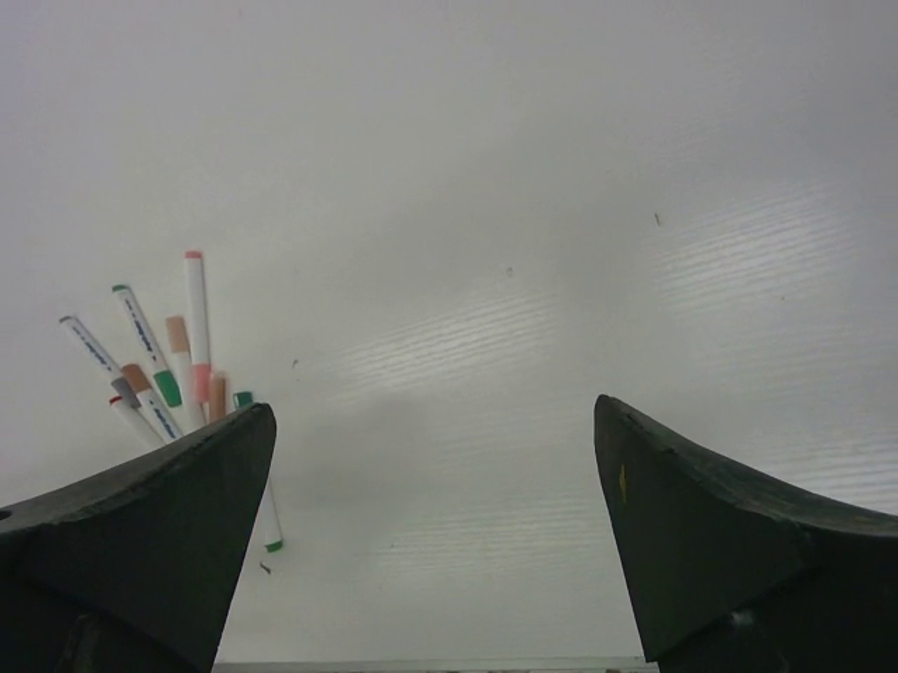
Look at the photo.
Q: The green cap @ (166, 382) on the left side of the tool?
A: yes
